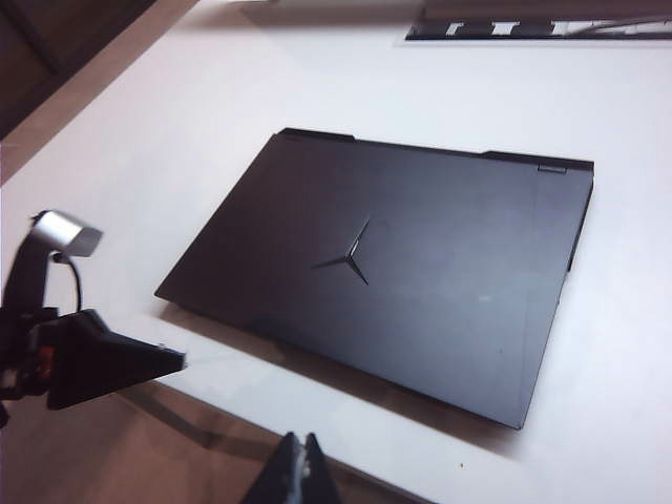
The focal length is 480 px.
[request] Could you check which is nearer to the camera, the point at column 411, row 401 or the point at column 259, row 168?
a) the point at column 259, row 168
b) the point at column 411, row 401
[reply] b) the point at column 411, row 401
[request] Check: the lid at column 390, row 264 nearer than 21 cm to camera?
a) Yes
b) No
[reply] b) No
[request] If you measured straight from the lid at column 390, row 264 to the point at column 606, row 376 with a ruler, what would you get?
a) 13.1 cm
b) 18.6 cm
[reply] b) 18.6 cm
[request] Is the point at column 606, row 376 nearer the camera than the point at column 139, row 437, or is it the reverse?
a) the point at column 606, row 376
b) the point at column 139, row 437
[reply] a) the point at column 606, row 376
